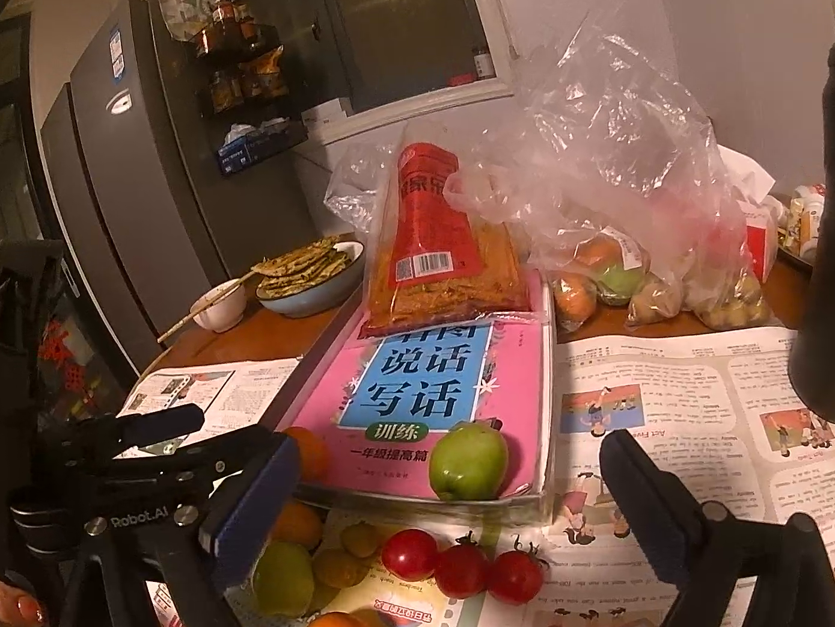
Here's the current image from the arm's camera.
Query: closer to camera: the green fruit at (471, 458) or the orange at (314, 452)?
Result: The green fruit.
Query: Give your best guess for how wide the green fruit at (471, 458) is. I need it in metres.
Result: 0.045 m.
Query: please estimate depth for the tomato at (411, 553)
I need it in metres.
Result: 0.170 m.
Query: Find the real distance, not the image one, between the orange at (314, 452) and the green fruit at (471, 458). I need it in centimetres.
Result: 11.2 cm.
